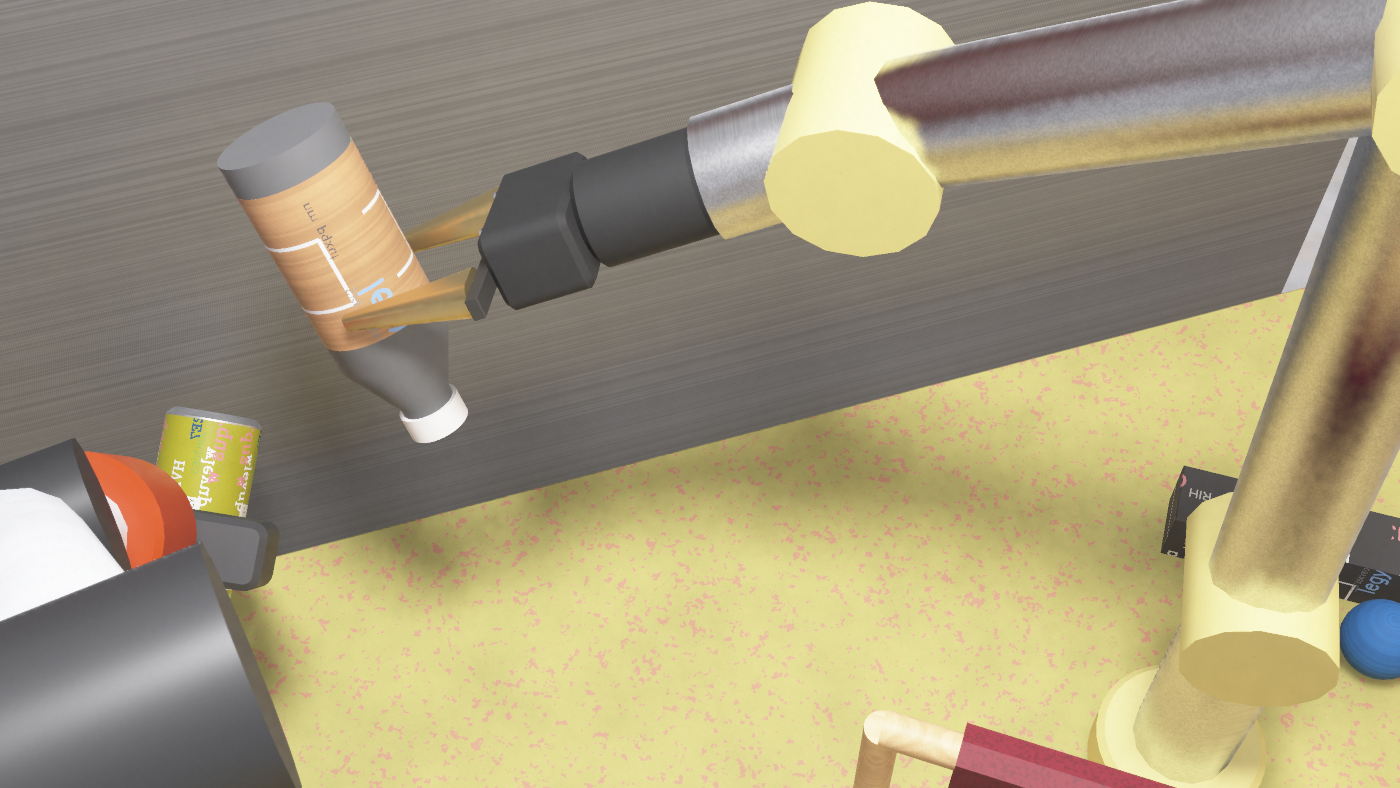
camera range to the ball at pixel column 1372, row 638: 92.0 cm.
the bottle at pixel column 343, row 258 distance to camera: 69.2 cm.
farther one between pixel column 1132, row 258 and pixel column 123, row 174: Pixel column 1132, row 258.
pixel column 1147, row 407 minus pixel column 1392, row 614 depth: 14.8 cm.
range to pixel column 1385, row 604: 93.0 cm.
Distance (the bottle at pixel column 343, row 258, pixel column 1147, row 407): 59.7 cm.
